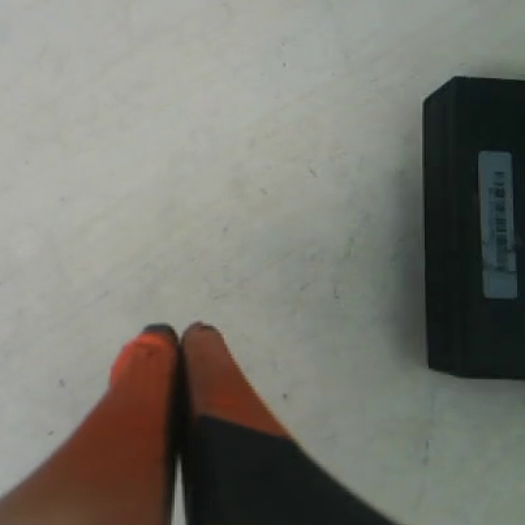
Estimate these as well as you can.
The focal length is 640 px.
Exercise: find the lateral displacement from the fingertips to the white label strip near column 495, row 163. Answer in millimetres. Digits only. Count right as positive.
83
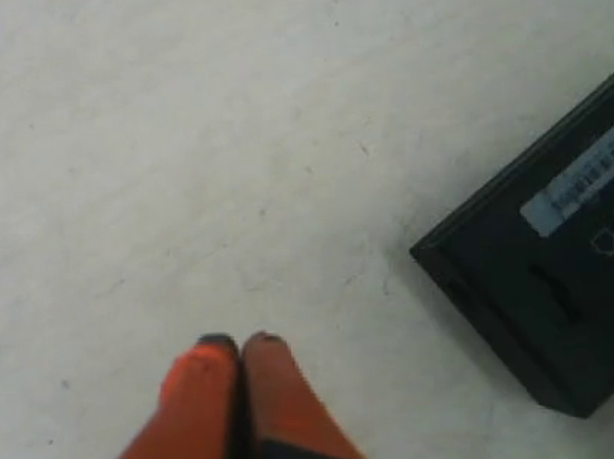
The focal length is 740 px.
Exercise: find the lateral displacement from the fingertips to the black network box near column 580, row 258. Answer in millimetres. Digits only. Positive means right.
77
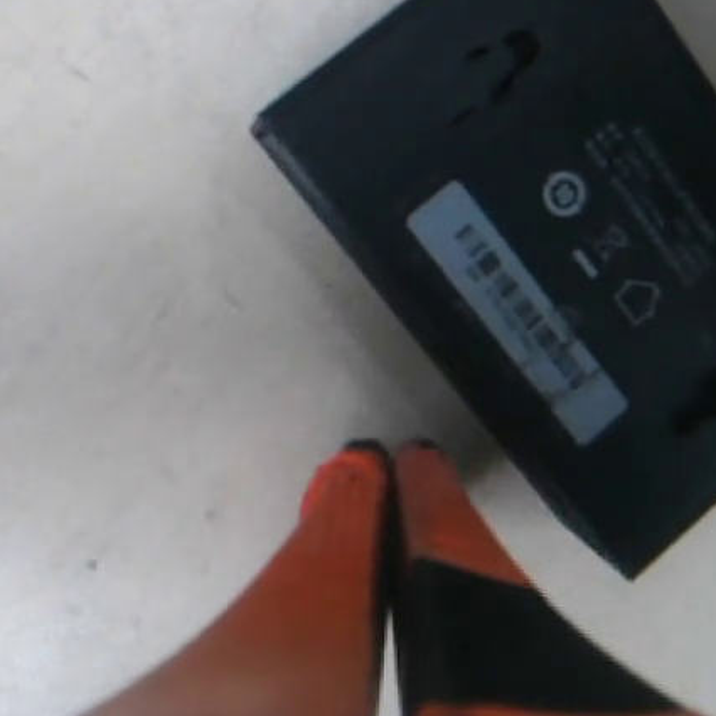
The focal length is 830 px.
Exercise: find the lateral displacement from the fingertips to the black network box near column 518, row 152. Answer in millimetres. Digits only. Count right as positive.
15
